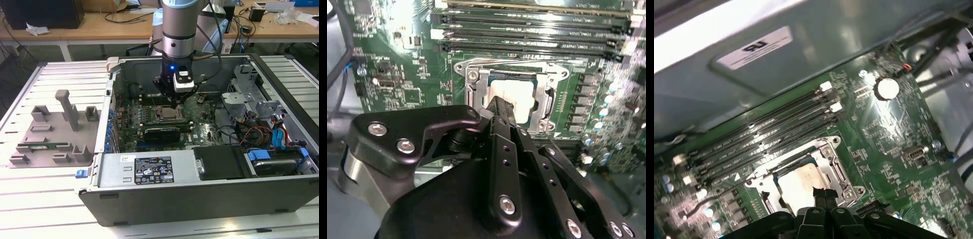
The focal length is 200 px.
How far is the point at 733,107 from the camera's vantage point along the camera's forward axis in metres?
0.163

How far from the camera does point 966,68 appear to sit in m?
0.203

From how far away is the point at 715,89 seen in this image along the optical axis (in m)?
0.104

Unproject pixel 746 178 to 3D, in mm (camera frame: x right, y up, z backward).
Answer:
(-65, -55, -194)

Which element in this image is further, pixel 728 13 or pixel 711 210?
pixel 711 210

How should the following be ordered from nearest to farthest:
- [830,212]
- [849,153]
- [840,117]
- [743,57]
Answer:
[743,57] → [830,212] → [840,117] → [849,153]

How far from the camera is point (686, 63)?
68 millimetres

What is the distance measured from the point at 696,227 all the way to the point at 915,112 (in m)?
0.247

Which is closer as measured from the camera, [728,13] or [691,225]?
[728,13]

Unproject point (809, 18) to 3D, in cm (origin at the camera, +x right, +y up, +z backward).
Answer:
(-0.1, 4.1, -7.8)

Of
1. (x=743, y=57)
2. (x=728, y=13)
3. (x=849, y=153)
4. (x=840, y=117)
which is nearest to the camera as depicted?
(x=728, y=13)

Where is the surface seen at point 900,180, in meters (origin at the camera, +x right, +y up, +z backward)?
(0.087, -0.058, -0.196)

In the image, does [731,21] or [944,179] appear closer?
[731,21]

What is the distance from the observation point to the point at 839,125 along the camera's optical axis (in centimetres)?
19.3

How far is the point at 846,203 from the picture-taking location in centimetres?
19.2

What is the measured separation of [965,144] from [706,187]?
0.270m

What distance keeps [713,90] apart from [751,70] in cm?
2.4

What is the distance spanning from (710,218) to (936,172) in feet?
0.756

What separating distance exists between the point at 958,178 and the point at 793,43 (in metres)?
0.202

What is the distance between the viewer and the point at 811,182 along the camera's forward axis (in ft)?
0.613

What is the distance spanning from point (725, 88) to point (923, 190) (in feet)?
0.662

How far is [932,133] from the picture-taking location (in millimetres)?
195

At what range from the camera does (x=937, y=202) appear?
0.645 feet
